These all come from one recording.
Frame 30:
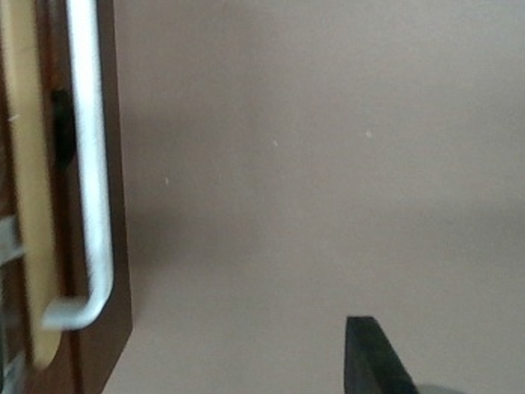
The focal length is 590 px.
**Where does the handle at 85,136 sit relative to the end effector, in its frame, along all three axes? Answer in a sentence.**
That's 1.7 in to the left, 2.0 in up and 3.7 in forward.

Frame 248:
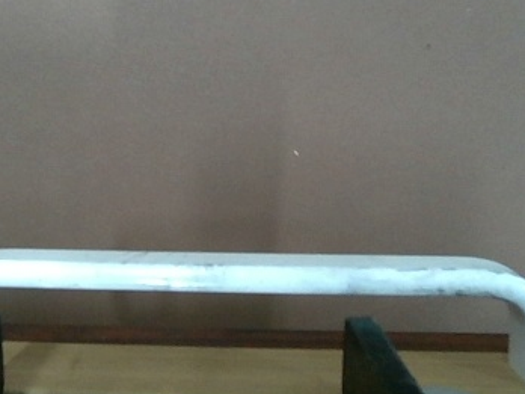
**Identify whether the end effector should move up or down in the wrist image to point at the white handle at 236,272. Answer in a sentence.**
Go up.

